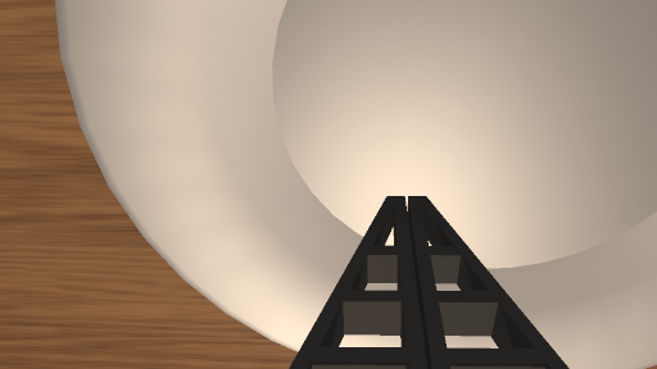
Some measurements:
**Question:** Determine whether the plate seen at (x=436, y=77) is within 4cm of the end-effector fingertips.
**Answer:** No

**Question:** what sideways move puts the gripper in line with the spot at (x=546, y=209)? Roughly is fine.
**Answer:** Right 6cm

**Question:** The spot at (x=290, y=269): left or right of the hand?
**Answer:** Left

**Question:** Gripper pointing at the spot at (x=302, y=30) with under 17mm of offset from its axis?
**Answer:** No

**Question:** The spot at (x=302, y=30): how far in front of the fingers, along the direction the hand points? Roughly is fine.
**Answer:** 5cm

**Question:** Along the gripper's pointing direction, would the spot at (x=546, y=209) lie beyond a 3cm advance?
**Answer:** Yes

